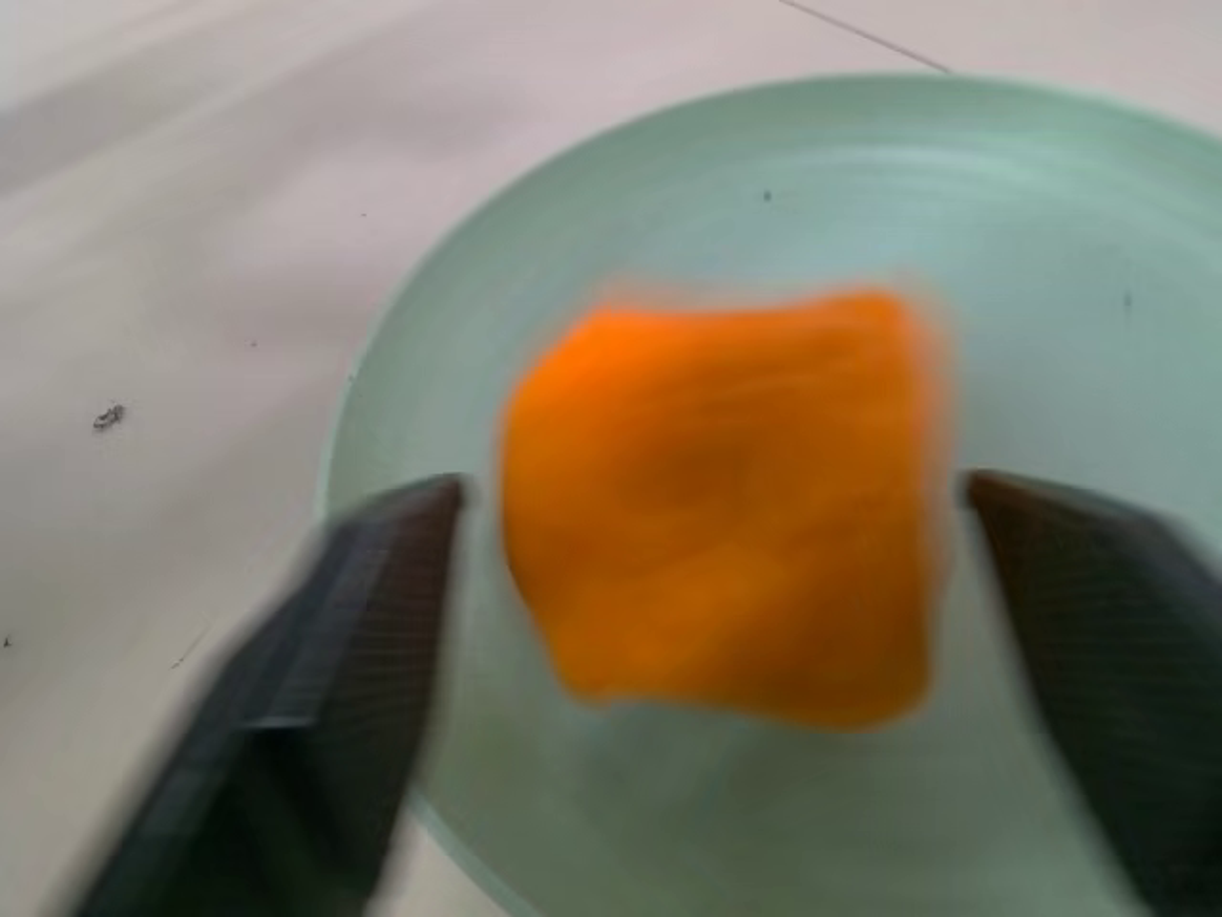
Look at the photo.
Before the grasp: does the fruit fit within a 8.5 cm grip aperture? True or false? Answer: true
distance camera the fruit
Give it in cm. Tell me briefly. Answer: In camera coordinates, the fruit has a depth of 9.0 cm.
